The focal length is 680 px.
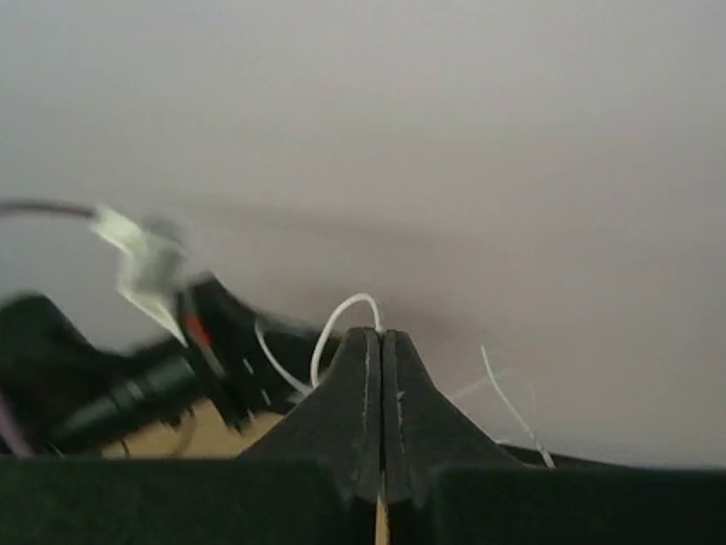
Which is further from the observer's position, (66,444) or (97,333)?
(97,333)

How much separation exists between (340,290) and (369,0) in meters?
0.325

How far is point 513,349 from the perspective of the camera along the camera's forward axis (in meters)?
0.744

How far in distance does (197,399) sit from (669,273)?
1.445 feet

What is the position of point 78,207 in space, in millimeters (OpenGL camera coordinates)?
(-345, 79, -841)

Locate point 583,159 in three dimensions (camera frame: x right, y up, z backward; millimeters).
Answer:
(196, 100, -589)

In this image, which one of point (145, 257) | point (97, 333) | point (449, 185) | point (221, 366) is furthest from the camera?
point (97, 333)

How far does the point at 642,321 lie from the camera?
26.23 inches

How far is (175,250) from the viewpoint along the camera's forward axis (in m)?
0.438

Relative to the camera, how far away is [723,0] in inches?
18.91

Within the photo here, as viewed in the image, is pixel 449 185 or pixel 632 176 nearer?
pixel 632 176

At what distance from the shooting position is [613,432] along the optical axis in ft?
2.514

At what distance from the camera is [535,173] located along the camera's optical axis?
0.612 m

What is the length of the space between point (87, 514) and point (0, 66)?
84.7 cm

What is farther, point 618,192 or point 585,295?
point 585,295

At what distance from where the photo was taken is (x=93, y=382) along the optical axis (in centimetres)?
44.7

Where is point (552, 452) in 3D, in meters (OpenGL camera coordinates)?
(0.231, -0.219, -0.813)

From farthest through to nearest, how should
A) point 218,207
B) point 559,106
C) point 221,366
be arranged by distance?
point 218,207 > point 559,106 > point 221,366

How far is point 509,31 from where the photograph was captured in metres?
0.547

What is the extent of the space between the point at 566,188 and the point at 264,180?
12.25 inches

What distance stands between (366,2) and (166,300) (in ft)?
1.011

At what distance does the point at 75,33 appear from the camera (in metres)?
0.695

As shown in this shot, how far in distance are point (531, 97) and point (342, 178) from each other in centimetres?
20.9
